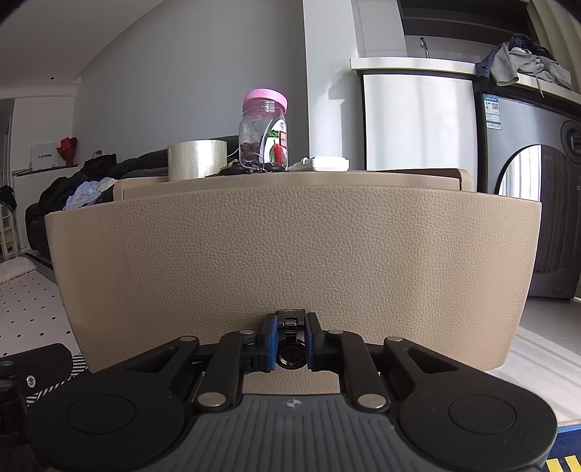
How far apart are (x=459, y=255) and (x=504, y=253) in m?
0.04

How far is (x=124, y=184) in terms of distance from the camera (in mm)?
281

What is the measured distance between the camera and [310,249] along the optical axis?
13.8 cm

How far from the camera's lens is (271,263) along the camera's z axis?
141mm

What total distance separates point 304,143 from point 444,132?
3.215ft

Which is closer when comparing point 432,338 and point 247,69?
point 432,338

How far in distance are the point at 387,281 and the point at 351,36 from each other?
1.31 metres

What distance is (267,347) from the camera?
0.10 m

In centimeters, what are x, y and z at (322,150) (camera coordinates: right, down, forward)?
(14.3, -48.4, 114.8)

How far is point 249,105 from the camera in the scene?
0.34 m

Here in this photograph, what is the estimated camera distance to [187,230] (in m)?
0.14

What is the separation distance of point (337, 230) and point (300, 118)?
1.70m

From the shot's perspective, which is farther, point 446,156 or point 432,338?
point 446,156

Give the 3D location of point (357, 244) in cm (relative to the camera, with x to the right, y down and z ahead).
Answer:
(3.5, -0.7, 13.7)

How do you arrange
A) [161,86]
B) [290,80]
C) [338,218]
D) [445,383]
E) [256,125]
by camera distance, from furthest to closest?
[161,86]
[290,80]
[256,125]
[338,218]
[445,383]

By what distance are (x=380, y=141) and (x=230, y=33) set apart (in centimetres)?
167.0

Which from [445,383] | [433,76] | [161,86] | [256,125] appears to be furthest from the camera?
[161,86]

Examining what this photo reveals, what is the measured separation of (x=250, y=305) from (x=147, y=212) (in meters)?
0.08

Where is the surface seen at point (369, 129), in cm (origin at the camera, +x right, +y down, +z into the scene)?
(30.8, -50.0, 94.1)

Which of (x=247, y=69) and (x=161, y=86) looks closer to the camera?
(x=247, y=69)

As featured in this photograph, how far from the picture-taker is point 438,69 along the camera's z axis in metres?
0.74

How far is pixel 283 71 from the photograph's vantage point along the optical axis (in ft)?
5.01

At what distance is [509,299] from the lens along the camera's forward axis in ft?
0.49
